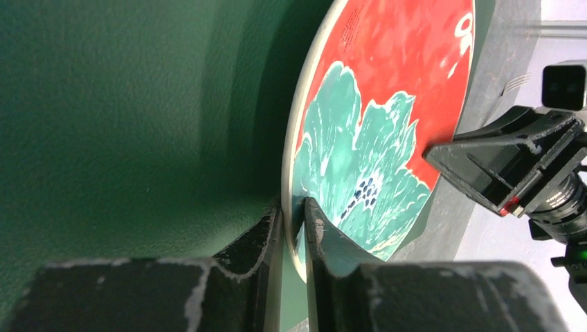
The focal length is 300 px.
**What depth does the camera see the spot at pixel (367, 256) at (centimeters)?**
7.9 centimeters.

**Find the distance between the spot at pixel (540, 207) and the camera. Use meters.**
0.277 meters.

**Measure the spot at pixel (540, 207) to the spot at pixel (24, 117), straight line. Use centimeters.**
36.2 centimeters.

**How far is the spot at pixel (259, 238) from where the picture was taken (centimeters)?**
9.3 centimeters.

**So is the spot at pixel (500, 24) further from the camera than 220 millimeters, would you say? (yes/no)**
Yes.

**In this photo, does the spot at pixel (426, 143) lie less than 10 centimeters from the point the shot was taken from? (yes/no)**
No.

